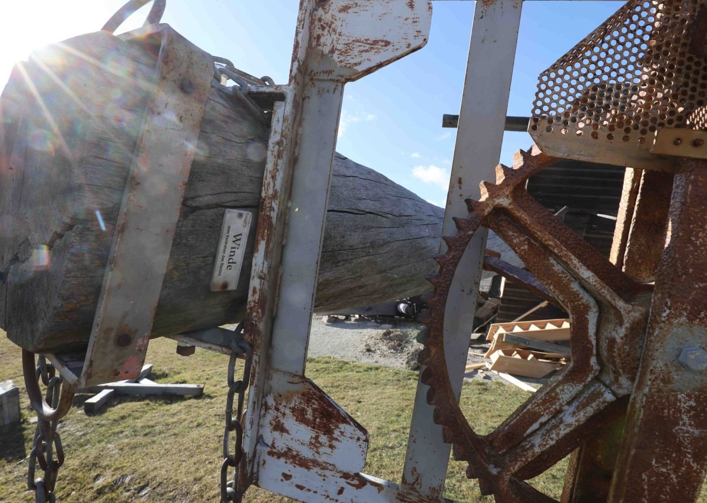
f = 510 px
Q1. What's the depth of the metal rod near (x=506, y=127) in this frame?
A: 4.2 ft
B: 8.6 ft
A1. B

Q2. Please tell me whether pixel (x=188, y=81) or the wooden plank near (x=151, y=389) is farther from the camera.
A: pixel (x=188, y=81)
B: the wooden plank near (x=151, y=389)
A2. B

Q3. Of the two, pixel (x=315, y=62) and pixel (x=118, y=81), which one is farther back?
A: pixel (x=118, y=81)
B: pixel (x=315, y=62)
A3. B

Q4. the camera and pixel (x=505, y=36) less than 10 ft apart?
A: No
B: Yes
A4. B

